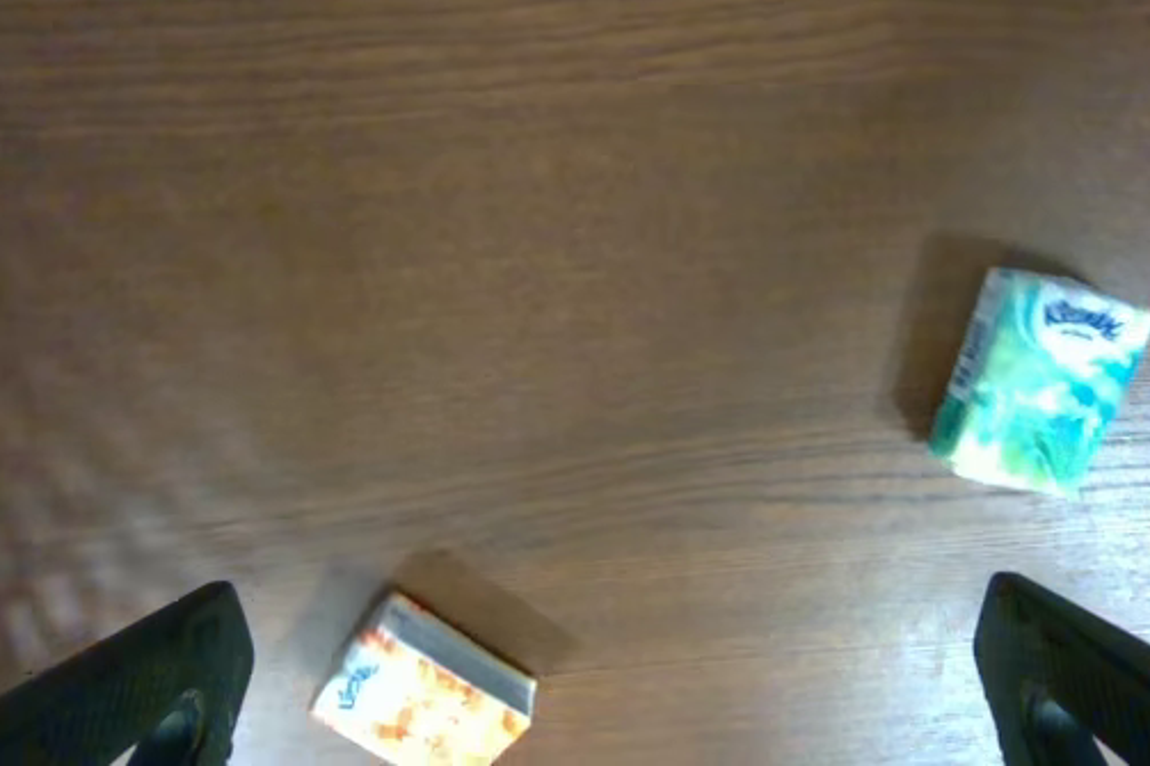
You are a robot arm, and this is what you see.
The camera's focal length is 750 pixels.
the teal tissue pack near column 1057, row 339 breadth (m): 0.056
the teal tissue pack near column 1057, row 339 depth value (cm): 25.3
